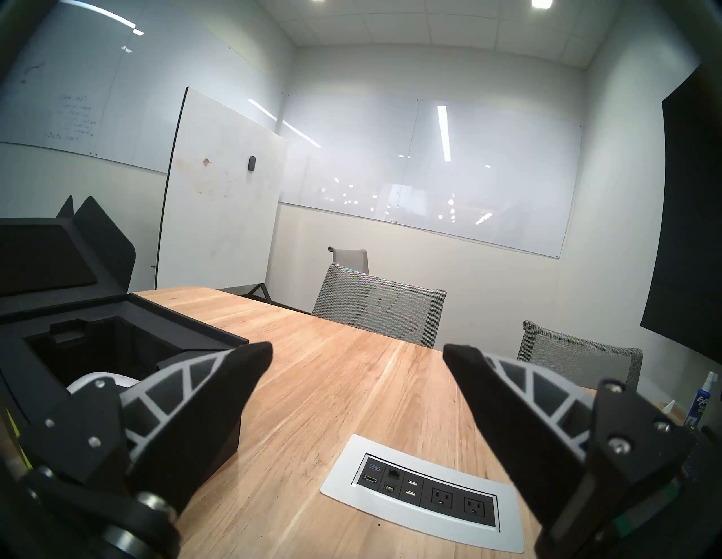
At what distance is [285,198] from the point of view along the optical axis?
2.95m

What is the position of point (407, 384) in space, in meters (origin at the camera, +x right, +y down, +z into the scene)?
(0.110, 0.248, 0.587)

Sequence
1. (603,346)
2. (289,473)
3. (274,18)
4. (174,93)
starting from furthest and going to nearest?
(274,18)
(174,93)
(603,346)
(289,473)

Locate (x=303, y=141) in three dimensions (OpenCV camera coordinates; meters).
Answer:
(-0.577, -1.404, 2.857)

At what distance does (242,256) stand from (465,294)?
6.774 ft

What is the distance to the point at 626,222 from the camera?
125.4 centimetres

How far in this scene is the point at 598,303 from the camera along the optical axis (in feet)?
4.70

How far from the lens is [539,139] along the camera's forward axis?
7.003 feet

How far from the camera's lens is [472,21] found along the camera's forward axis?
1903 millimetres

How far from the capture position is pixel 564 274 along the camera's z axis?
6.614ft

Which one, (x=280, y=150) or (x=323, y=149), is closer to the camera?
(x=280, y=150)

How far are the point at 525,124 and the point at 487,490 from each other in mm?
2756

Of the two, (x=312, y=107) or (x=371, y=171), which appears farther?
(x=312, y=107)

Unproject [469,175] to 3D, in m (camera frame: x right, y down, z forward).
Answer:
(0.992, -0.850, 2.351)

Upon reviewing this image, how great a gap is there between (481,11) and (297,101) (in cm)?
198.8

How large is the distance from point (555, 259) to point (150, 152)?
325.6 cm

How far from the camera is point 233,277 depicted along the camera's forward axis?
2.45 m

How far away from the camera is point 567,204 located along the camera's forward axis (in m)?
2.10

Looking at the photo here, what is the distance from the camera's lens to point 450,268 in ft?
8.00

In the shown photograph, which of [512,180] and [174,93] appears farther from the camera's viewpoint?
[512,180]

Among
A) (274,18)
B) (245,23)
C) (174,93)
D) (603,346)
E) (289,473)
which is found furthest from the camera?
(274,18)

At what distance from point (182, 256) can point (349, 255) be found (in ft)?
4.05

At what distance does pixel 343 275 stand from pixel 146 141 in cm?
180.6
